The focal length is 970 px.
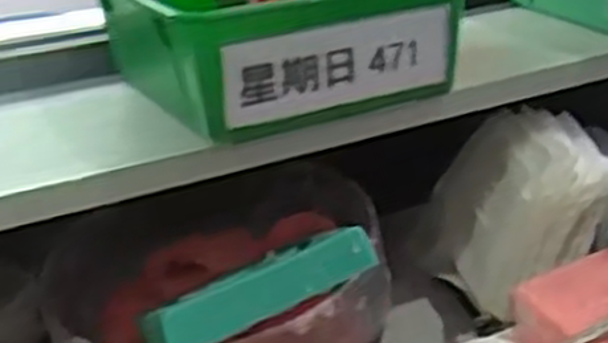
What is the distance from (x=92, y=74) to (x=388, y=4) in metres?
0.209

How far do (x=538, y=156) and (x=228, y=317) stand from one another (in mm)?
191

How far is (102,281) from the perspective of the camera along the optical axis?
60.4 cm

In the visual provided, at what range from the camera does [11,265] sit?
0.554m

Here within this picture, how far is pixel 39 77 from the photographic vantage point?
1.946 ft

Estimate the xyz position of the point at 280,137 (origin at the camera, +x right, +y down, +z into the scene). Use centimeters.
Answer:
(-1.1, -1.6, 47.3)

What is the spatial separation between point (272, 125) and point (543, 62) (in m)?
0.173

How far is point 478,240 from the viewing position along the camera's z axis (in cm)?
56.0

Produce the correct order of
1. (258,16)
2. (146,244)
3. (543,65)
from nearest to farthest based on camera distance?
(258,16) < (543,65) < (146,244)

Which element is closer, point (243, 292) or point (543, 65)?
point (243, 292)

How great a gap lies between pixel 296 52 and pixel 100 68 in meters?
0.187

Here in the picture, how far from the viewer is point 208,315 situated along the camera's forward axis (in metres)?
0.463

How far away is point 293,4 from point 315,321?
153mm

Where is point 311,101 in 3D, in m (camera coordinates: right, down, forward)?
(0.004, -0.033, 0.471)

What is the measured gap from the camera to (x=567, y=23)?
0.641m

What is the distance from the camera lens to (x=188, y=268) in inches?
21.65

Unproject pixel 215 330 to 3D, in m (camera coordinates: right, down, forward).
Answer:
(-0.040, 0.074, 0.464)

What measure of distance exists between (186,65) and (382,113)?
10.3cm

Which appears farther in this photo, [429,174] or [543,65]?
[429,174]

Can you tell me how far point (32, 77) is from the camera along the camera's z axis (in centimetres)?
59.3

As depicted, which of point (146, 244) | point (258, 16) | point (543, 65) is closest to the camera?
point (258, 16)

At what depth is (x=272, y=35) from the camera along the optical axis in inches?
17.67

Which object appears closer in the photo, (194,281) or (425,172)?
(194,281)
